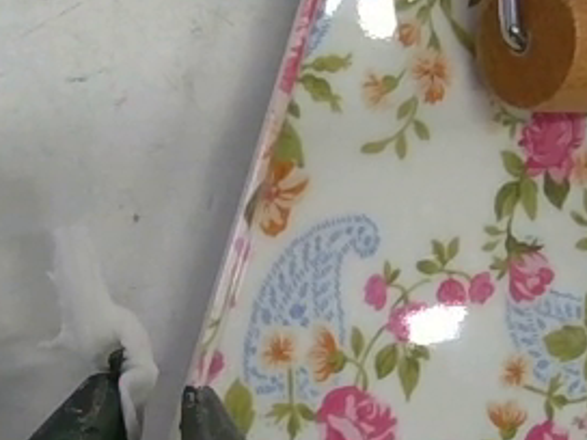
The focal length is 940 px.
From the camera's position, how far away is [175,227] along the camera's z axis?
0.172 meters

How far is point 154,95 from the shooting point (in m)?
0.169

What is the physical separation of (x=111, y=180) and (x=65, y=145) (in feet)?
0.034

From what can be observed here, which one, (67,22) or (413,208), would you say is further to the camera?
(413,208)

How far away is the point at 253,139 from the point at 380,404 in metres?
0.061

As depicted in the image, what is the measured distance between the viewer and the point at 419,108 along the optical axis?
19.4cm

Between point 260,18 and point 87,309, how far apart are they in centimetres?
6.3

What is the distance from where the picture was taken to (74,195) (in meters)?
0.162

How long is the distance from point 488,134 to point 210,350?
78 millimetres

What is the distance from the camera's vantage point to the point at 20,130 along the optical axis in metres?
0.157

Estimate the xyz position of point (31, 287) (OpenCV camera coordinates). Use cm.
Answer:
(-4.6, 1.2, 15.9)

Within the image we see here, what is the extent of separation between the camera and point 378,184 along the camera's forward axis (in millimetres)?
191

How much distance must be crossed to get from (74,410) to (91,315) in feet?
0.142

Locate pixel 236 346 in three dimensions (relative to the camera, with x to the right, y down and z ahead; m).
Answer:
(-0.011, 0.025, 0.180)

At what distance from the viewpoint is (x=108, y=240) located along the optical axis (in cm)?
16.6

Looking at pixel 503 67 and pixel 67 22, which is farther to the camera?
pixel 503 67

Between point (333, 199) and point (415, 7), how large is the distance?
0.041 metres

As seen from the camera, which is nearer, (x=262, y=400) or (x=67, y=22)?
(x=67, y=22)

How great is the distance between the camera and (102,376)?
0.508 feet

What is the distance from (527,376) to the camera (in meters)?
0.211

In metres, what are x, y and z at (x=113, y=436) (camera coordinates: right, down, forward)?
(-0.026, 0.032, 0.133)
